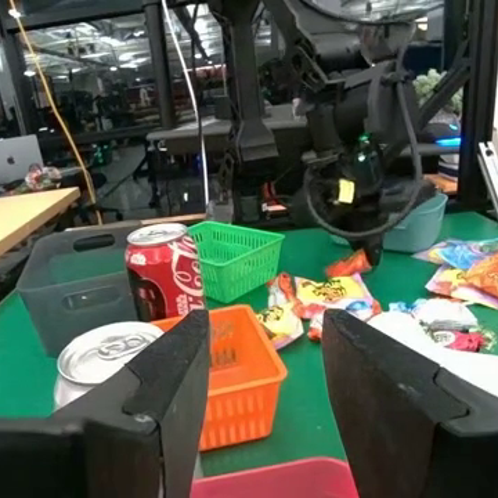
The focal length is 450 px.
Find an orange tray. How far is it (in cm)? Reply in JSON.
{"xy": [248, 368], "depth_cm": 37.5}
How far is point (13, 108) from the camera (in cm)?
323.9
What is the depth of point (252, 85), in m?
0.679
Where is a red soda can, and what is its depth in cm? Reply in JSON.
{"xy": [161, 249], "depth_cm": 37.5}
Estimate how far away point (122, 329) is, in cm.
24.0
